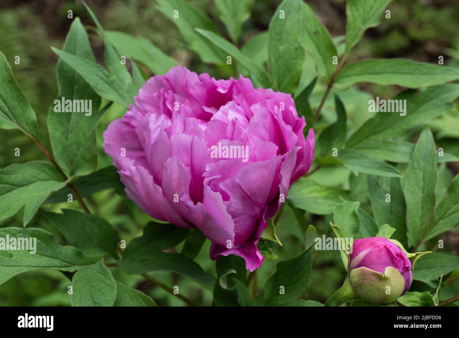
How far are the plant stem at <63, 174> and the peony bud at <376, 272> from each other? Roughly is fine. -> 23 centimetres.
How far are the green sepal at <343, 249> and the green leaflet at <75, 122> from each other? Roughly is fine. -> 21 centimetres.
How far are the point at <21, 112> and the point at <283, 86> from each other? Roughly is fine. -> 19 centimetres.
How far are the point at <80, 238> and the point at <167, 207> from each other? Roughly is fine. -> 8 centimetres.
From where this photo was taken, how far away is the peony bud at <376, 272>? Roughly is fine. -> 41 centimetres.
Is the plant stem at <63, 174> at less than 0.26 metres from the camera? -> No.
